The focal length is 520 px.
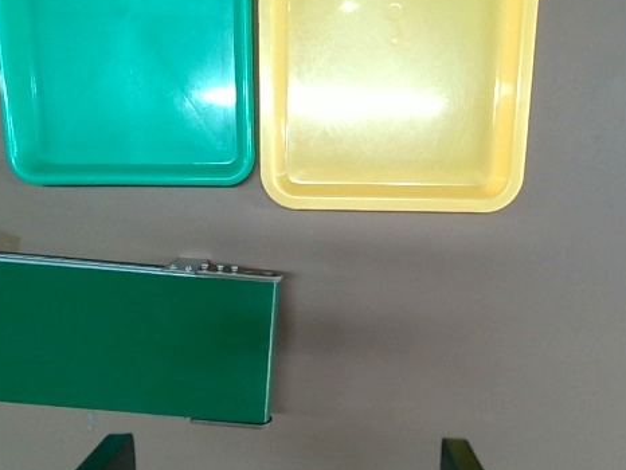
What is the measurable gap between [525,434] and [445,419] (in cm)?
9.7

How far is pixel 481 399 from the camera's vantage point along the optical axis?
1.914 ft

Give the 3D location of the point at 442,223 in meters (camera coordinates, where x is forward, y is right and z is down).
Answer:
(0.556, 0.139, -0.012)

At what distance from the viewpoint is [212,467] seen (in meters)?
0.61

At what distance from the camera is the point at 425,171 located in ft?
1.80

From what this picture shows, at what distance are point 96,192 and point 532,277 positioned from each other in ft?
1.58

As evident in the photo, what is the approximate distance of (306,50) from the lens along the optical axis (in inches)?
21.09

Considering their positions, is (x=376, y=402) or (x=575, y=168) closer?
(x=575, y=168)

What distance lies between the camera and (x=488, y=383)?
580 mm

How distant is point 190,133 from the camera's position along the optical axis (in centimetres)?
55.2

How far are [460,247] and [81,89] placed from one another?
0.43m

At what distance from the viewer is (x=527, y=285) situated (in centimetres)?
56.2

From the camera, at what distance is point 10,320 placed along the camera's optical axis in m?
0.51

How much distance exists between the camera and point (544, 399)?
0.58 metres

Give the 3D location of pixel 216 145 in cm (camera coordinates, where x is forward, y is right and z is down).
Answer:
(55.2, -10.0, -9.3)

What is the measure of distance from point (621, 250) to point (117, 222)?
0.55 meters

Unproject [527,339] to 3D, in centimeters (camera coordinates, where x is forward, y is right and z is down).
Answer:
(57.1, 24.1, 11.7)

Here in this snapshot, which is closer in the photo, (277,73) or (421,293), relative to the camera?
(277,73)

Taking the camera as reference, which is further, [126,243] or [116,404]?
[126,243]

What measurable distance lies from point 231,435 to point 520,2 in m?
0.56

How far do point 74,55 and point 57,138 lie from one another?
8.7 centimetres
